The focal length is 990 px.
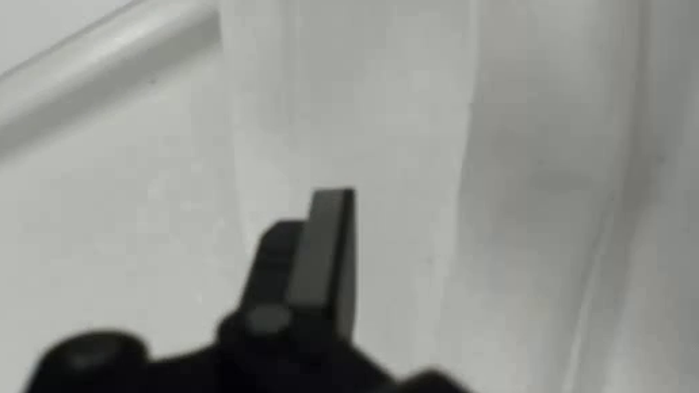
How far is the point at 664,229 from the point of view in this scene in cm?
23.1

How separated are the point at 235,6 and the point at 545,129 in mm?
85

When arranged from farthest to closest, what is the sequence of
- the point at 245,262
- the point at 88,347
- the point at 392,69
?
the point at 245,262 > the point at 392,69 > the point at 88,347

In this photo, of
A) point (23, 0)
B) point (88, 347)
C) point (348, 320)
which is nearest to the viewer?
point (88, 347)

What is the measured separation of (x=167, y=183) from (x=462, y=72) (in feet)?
0.339

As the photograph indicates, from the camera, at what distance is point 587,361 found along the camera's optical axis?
246 mm

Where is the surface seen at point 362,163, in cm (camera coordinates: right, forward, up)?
(0.4, 26.1, 0.9)

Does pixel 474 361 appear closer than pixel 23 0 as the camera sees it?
Yes

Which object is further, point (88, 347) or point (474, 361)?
point (474, 361)

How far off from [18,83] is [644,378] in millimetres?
185

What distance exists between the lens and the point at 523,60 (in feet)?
0.772

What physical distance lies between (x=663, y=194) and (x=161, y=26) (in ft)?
0.439

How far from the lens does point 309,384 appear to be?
0.360ft

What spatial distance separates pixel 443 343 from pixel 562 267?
3.8cm

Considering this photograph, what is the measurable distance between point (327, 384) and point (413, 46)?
14.8cm

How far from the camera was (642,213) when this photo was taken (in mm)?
232

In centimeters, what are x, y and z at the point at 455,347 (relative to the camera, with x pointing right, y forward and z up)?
(2.7, 25.2, -3.8)

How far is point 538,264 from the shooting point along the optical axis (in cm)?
23.8

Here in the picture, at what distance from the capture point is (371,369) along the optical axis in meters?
0.111

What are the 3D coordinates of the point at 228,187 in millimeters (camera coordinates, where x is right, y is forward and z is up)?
(-34, 291, 3)

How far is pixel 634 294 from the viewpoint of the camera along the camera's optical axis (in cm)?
23.7

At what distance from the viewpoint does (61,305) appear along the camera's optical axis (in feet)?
1.072
